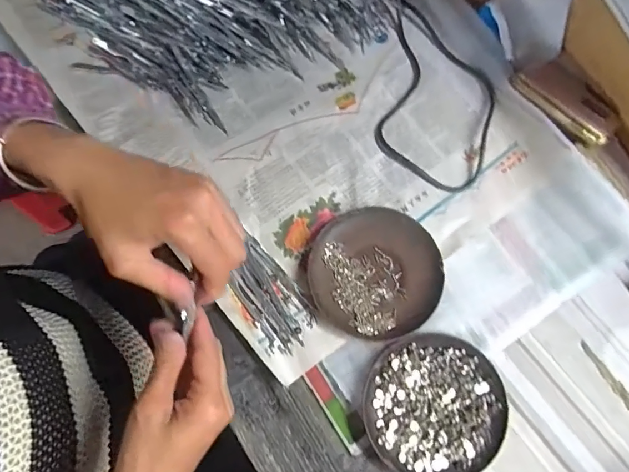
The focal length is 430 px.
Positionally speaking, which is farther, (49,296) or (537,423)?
(49,296)

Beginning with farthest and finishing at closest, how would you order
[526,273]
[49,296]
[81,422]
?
[49,296] → [526,273] → [81,422]

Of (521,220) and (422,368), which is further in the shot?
(521,220)

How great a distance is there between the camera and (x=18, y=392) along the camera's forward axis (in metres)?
0.32

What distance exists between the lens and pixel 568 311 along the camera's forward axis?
1.268 ft

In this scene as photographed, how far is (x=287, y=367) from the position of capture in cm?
37.1

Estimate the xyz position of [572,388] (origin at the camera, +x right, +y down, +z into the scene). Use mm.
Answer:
(224, 133, 370)

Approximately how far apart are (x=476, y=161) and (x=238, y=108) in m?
0.24

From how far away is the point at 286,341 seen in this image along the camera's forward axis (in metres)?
0.37

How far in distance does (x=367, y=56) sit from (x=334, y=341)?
29.5 cm

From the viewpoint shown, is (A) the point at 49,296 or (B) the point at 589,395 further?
(A) the point at 49,296

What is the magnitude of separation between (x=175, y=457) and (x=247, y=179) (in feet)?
0.78

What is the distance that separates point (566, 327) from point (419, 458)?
177mm

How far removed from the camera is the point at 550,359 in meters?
0.38

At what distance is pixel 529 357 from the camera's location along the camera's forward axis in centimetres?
37.7

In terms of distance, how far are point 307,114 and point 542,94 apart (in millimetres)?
232

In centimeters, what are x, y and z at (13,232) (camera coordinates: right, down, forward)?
(-65.7, -0.7, 92.9)

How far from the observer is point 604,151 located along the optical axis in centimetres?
40.4

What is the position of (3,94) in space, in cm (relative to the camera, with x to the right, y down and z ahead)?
(-21.5, -9.8, 29.4)

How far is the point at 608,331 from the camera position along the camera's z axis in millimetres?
383

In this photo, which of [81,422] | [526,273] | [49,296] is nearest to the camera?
[81,422]

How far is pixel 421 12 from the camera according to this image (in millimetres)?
466

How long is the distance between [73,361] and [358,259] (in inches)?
10.42
